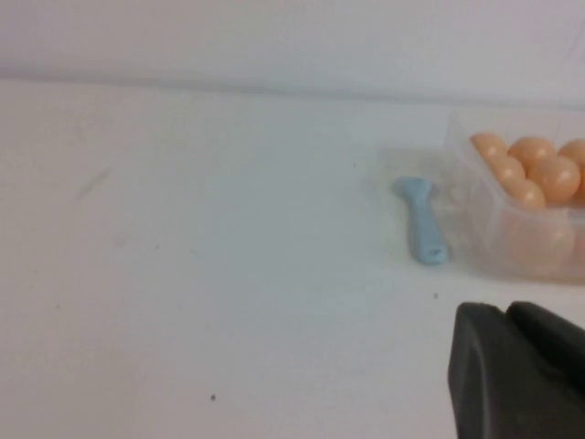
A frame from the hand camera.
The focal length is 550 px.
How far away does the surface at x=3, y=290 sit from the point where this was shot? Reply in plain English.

The distance between the lens and the surface at x=3, y=290 is 38.9cm.

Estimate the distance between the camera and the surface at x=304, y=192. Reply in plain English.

The depth of the surface at x=304, y=192 is 53.8cm.

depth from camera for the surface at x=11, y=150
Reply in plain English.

From the lens, the surface at x=11, y=150 is about 60.6cm away.

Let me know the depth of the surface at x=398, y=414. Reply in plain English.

From the look of it, the surface at x=398, y=414 is 30.0cm from the camera.

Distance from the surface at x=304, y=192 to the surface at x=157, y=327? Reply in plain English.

Straight-line distance, the surface at x=157, y=327 to the surface at x=304, y=192: 22.7cm.

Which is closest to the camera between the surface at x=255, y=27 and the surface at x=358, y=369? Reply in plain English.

Between the surface at x=255, y=27 and the surface at x=358, y=369, the lens is nearest to the surface at x=358, y=369.

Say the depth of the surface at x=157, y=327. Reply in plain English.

The depth of the surface at x=157, y=327 is 35.8cm.

